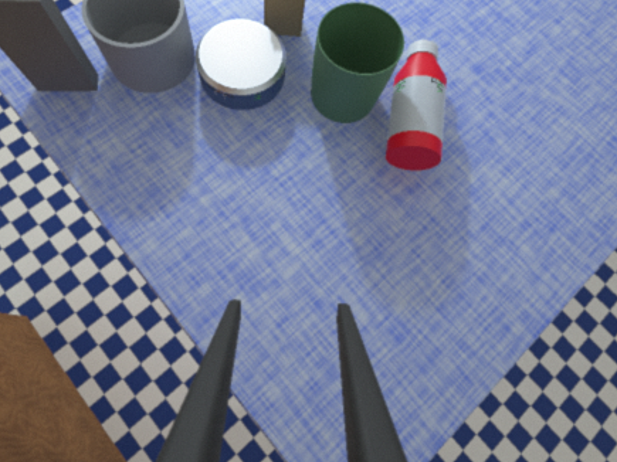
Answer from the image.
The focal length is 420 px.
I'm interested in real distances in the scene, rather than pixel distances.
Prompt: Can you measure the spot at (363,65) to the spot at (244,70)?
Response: 123 mm

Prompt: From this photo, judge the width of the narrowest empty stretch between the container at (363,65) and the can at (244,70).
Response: 26 mm

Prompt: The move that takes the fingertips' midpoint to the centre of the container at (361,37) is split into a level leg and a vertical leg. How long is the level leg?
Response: 239 mm

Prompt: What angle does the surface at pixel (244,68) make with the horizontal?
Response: 0 degrees

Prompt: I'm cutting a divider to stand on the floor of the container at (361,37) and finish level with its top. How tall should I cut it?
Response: 80 mm

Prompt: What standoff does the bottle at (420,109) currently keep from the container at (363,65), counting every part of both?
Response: 10 mm

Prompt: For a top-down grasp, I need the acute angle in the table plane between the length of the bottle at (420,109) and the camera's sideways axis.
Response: 81 degrees

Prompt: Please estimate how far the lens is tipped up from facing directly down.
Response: 16 degrees

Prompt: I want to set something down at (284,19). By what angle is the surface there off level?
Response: 90 degrees

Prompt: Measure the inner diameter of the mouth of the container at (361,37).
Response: 71 mm

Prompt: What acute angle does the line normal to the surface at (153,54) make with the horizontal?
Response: 0 degrees

